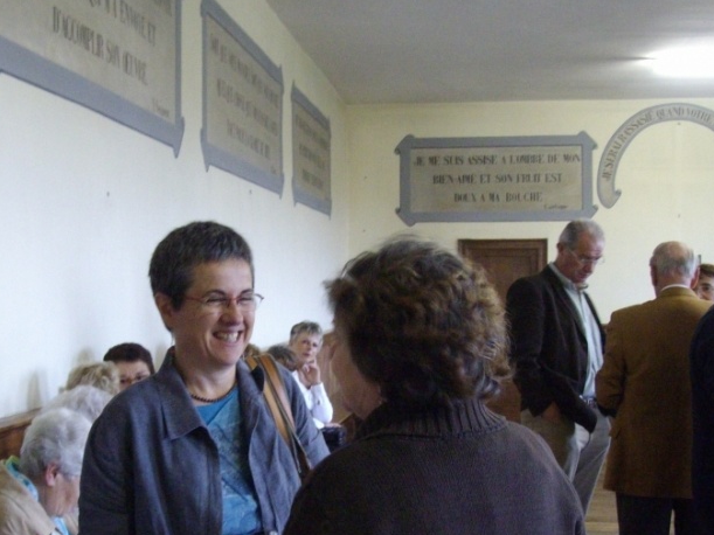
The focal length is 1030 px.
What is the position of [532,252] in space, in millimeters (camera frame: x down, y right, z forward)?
(-146, 1812, 10834)

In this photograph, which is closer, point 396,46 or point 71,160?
point 71,160

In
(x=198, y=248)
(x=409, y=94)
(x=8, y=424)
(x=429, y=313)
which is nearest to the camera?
(x=429, y=313)

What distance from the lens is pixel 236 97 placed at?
5.88 m

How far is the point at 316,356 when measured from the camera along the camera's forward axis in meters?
6.38

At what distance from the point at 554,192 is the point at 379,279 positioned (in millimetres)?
9745

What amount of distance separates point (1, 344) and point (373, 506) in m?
2.04

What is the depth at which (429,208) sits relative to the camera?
35.6 ft

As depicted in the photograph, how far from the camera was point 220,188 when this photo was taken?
17.8ft

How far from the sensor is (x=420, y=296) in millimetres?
1271

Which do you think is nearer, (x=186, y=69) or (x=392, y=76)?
(x=186, y=69)

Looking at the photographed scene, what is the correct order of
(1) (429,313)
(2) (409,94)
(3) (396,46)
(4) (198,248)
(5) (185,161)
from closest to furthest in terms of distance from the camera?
(1) (429,313), (4) (198,248), (5) (185,161), (3) (396,46), (2) (409,94)

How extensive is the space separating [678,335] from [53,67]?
2397 mm

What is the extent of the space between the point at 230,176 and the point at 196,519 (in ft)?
13.6

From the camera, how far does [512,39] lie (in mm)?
8084

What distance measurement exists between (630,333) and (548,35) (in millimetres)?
4547

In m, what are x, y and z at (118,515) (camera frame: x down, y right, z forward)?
(0.40, -0.39, 1.63)

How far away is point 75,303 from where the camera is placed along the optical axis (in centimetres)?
348

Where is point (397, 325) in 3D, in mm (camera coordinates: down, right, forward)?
(71, 50, 1270)

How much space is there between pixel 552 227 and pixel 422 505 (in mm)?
9828

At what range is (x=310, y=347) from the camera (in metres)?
6.27

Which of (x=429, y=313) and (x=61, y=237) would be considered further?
(x=61, y=237)

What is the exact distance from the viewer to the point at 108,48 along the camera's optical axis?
3.74 meters
